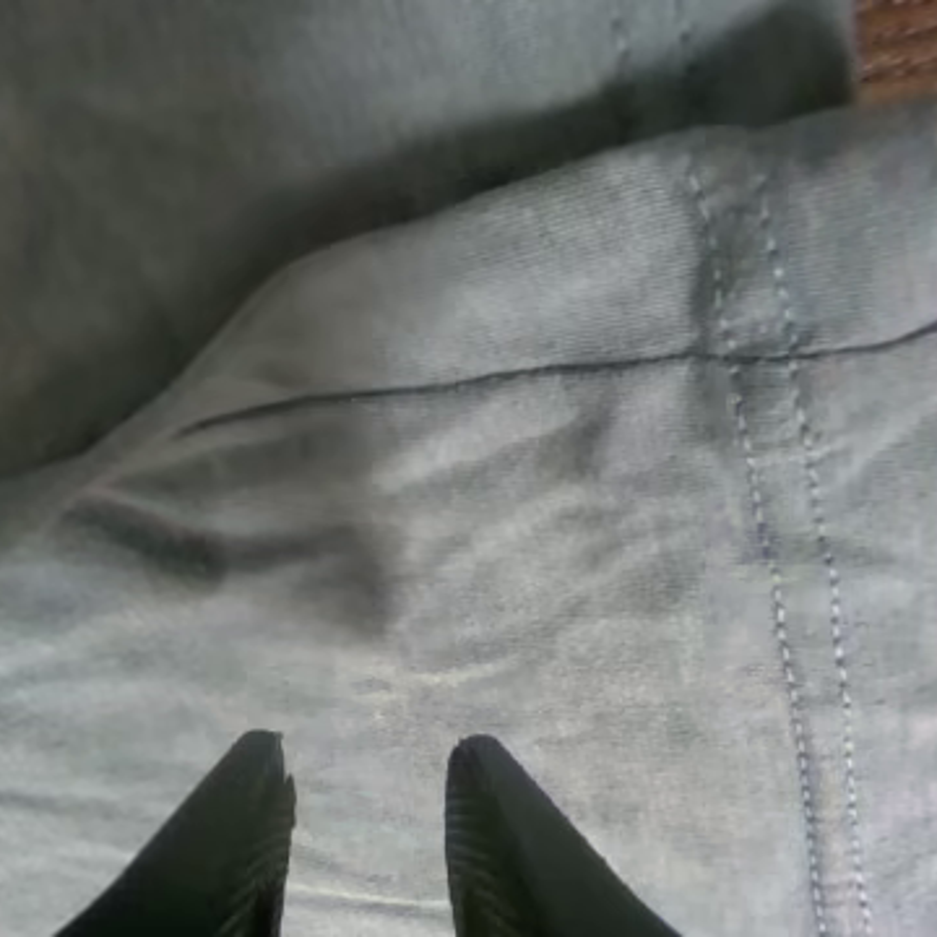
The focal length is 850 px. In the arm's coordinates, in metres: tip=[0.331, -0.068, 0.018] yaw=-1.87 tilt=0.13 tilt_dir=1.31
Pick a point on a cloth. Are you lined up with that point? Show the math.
Cloth: pixel (537, 493)
Going straight down, the gripper lands at: (387, 641)
Gap right in the picture ~ 0.019 m
Gap up in the picture ~ 0.025 m
Picture right, in the arm's axes = (cos(yaw), sin(yaw)) = (cos(-1.87), sin(-1.87)) = (-0.295, -0.956)
Picture up, in the arm's axes = (-sin(yaw), cos(yaw)) = (0.956, -0.295)
Move = gap right * picture right + gap up * picture up = 0.019 * (-0.295, -0.956) + 0.025 * (0.956, -0.295) = (0.018, -0.026) m
Goal = tip + move = (0.331, -0.068) + (0.018, -0.026) = (0.349, -0.094) m
Distance to move = sqrt(0.018**2 + (-0.026)**2) = 0.032 m
Lined up (within 0.02 m)? 0.032 >= 0.02, so no
